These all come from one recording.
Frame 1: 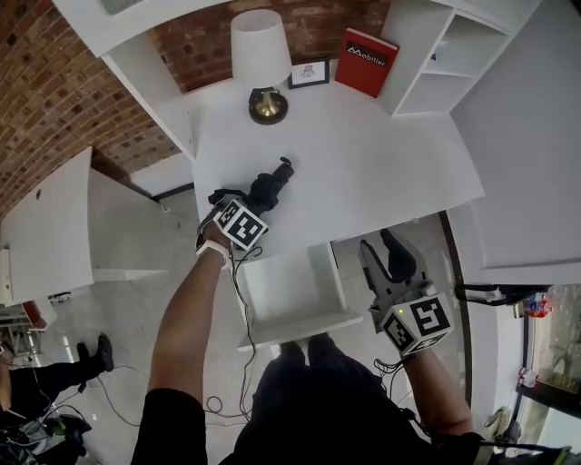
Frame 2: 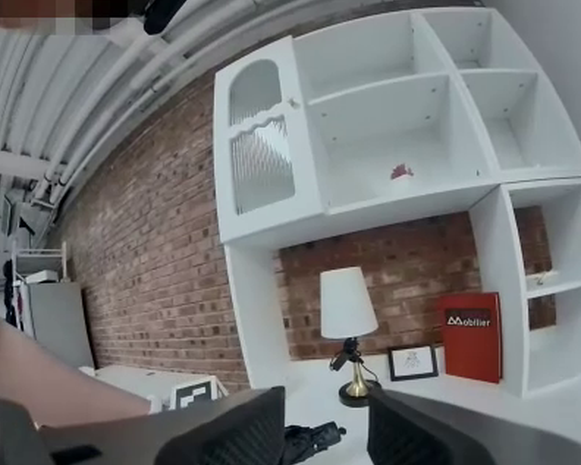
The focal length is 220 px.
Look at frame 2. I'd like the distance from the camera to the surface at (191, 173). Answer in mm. 1228 mm.
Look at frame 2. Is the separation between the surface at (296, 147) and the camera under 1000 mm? Yes.
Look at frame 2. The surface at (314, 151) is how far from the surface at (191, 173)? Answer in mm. 904 mm.
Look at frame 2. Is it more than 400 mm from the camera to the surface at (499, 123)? Yes.
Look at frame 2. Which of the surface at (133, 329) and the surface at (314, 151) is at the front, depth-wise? The surface at (314, 151).
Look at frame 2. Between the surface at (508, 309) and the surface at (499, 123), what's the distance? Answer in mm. 663 mm.
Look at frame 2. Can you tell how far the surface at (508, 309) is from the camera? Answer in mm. 359 mm.
